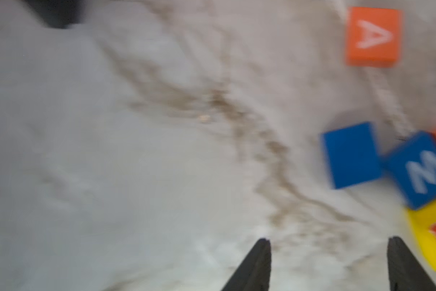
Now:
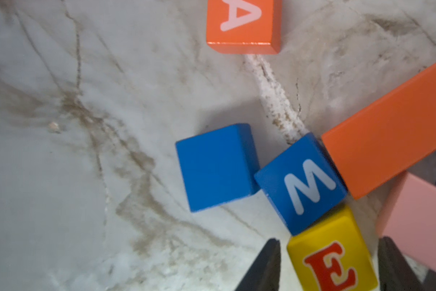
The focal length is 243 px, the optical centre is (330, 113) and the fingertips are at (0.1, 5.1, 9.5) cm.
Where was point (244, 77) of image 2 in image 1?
[362, 85]
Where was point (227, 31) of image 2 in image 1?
[362, 48]
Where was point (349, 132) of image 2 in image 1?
out of view
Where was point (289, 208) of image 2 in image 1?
[412, 188]
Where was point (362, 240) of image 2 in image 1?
out of view
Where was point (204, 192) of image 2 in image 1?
[345, 173]
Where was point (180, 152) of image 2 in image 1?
[327, 141]
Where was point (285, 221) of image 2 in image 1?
[407, 197]
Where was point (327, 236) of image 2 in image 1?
out of view
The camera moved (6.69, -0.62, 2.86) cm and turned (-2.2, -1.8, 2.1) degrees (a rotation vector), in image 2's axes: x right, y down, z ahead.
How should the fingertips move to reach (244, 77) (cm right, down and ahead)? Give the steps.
Match in image 1: (362, 85)
Lens distortion: small
Without the rotation = (362, 85) rotated by (2.2, 1.8, -2.1) degrees = (369, 74)
Parallax in x = 369 - 244 = 125 px
Pixels from centre = 369 - 330 = 39 px
Depth = (focal length * move right - pixels from centre * move ahead) / parallax = (243 * 6.69 - 39 * 2.86) / 125 = (1625.67 - 111.54) / 125 = 1514.13 / 125 = 12.1 cm
Right of the camera = (x - centre x) * depth / focal length = (244 - 330) * 12.1 / 243 = -4.3 cm
Down from the camera = (y - centre y) * depth / focal length = (77 - 113) * 12.1 / 243 = -1.8 cm
Offset = (right, down, depth) - fingertips = (-4.3, -1.8, 12.1) - (0.1, 5.1, 9.5) = (-4.4, -6.9, 2.6) cm
Between the fingers? no
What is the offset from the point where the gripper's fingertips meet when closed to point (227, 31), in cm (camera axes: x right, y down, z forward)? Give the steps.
Match in image 1: (362, 48)
Lens distortion: small
Without the rotation = (362, 48) rotated by (2.2, 1.8, -2.1) degrees = (368, 36)
Parallax in x = 368 - 227 = 141 px
Pixels from centre = 368 - 330 = 38 px
Depth = (focal length * move right - pixels from centre * move ahead) / parallax = (243 * 6.69 - 38 * 2.86) / 141 = (1625.67 - 108.68) / 141 = 1516.99 / 141 = 10.8 cm
Right of the camera ≈ -4.6 cm
Down from the camera ≈ -3.4 cm
Offset = (right, down, depth) - fingertips = (-4.6, -3.4, 10.8) - (0.1, 5.1, 9.5) = (-4.7, -8.5, 1.3) cm
Between the fingers? no
